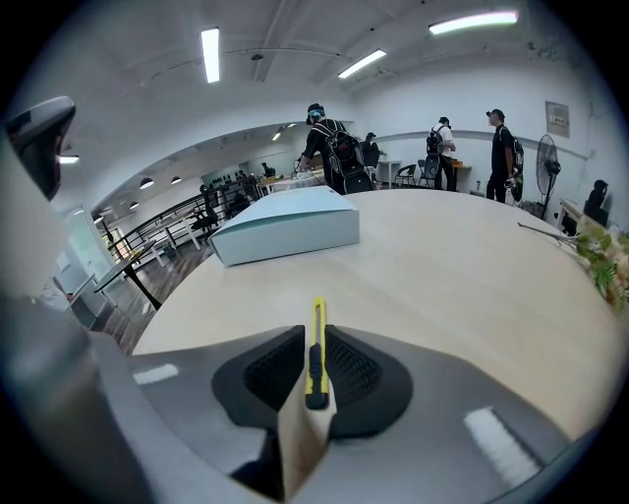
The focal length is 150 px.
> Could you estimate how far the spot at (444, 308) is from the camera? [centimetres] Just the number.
10.1
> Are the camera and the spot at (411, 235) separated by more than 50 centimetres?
No.
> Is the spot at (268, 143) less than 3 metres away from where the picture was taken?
No.
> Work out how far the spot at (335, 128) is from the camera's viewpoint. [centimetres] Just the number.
117.7
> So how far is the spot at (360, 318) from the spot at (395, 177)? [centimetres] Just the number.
470.4
